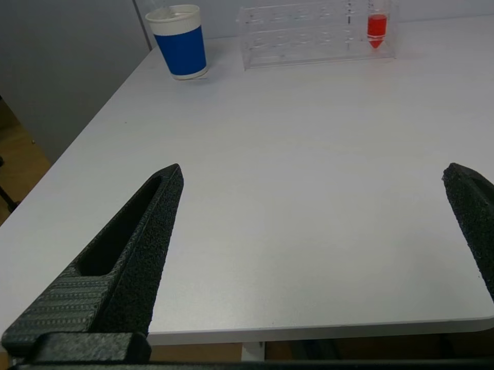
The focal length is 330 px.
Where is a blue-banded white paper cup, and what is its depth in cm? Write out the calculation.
Position in the image: (176, 29)
Endpoints: (159, 45), (203, 39)
Size in pixels = sqrt((203 - 159)**2 + (45 - 39)**2) = 44 px
Real size ~ 6.5 cm
Distance = focal length * real size / size in pixels = 330 * 6.5 / 44 = 48.8 cm
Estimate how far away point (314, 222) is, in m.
0.280
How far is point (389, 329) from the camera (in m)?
0.214
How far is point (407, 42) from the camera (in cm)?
57.7
